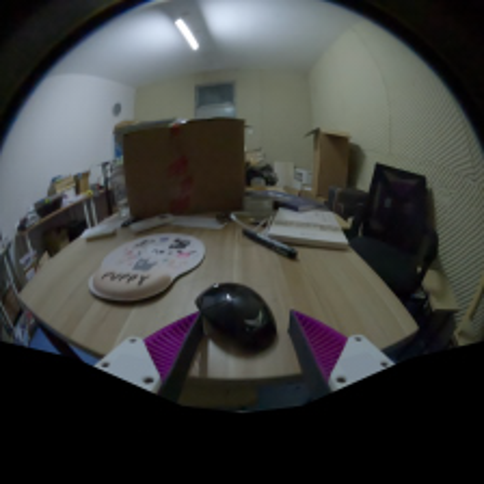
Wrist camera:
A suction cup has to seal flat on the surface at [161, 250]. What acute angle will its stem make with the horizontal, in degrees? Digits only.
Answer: 89
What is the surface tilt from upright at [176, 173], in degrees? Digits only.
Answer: 1
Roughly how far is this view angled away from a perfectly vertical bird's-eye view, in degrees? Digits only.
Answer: 65
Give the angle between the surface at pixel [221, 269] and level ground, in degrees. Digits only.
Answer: 0
